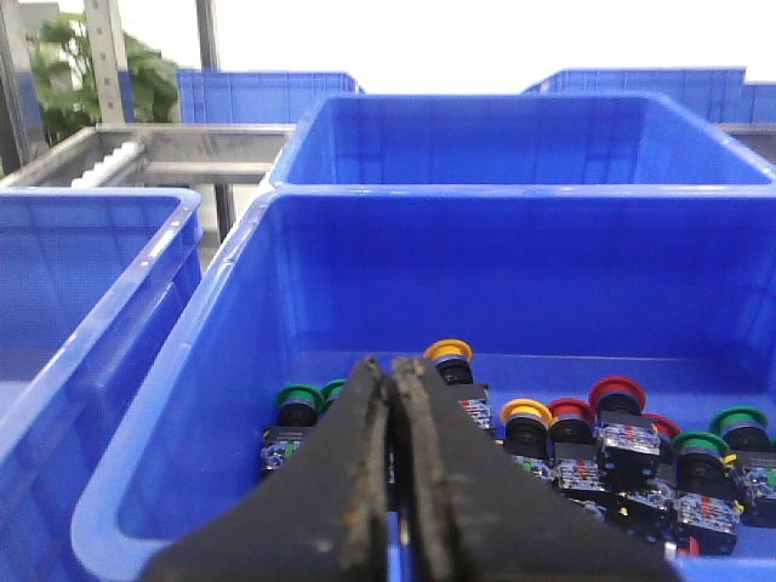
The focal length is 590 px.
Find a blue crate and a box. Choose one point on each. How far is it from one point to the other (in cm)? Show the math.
Blue crate: at (101, 273), depth ≈ 50.7 cm
Box: at (626, 138), depth ≈ 75.0 cm
Gap in the image plane ≈ 56.6 cm
Depth gap = 75.0 − 50.7 = 24.3 cm
Straight-line distance = √(gap in the image plane² + depth gap²) = √(56.6² + 24.3²) = 61.6 cm
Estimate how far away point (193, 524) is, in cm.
29.8
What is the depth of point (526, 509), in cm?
6.5
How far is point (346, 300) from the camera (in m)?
0.51
